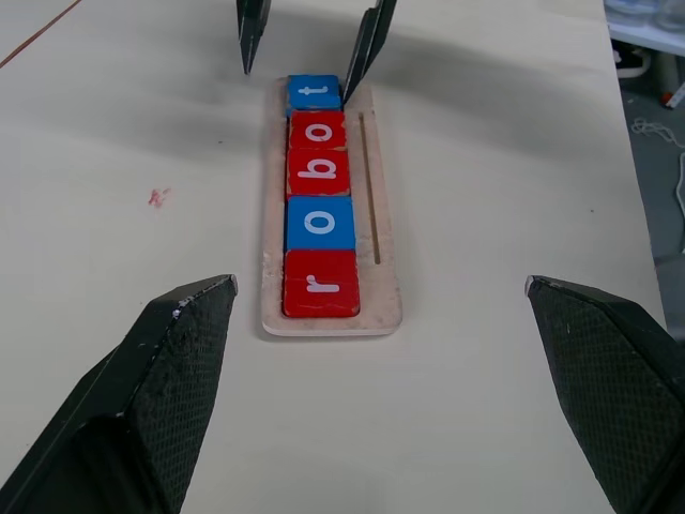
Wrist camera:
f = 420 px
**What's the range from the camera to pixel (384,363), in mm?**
Approximately 171 mm.

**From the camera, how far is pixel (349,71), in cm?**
Close to 24.3 cm.

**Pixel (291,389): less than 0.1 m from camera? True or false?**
False.

